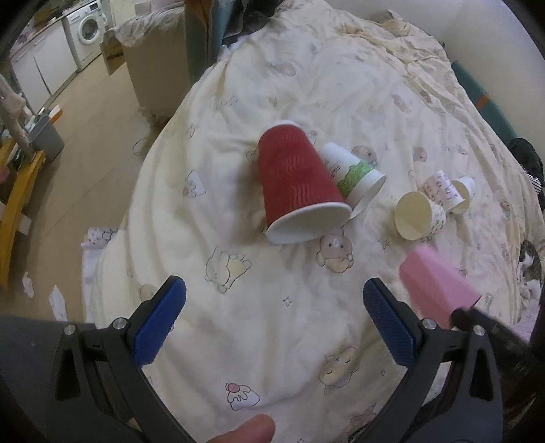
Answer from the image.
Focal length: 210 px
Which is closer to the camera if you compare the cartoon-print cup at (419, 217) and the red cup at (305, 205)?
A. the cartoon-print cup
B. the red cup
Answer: B. the red cup
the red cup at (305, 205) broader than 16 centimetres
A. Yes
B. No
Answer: B. No
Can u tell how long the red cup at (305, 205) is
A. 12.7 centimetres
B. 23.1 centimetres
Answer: A. 12.7 centimetres
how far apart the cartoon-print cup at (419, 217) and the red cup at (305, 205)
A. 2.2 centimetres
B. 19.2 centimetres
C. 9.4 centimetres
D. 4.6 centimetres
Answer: B. 19.2 centimetres
